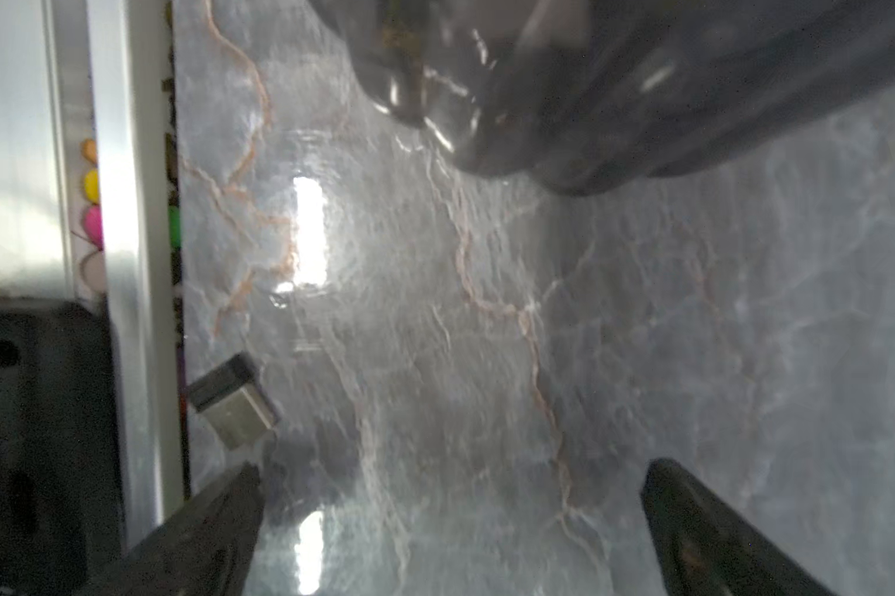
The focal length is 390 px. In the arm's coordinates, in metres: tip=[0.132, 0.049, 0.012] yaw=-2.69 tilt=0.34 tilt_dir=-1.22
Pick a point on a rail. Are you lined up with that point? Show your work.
Rail: pixel (138, 221)
Going straight down, the gripper lands at: (442, 463)
Offset right in the picture ≈ -0.075 m
Offset up in the picture ≈ 0.059 m
Picture right, in the arm's axes = (cos(yaw), sin(yaw)) = (cos(-2.69), sin(-2.69)) = (-0.900, -0.436)
Picture up, in the arm's axes = (-sin(yaw), cos(yaw)) = (0.436, -0.900)
Move = offset right × picture right + offset up × picture up = -0.075 × (-0.900, -0.436) + 0.059 × (0.436, -0.900) = (0.093, -0.020) m
Target = tip + move = (0.132, 0.049) + (0.093, -0.020) = (0.225, 0.029) m
Distance to move = √(0.093² + (-0.020)²) = 0.095 m
Lined up (within 0.02 m)? 0.095 ≥ 0.02, so no
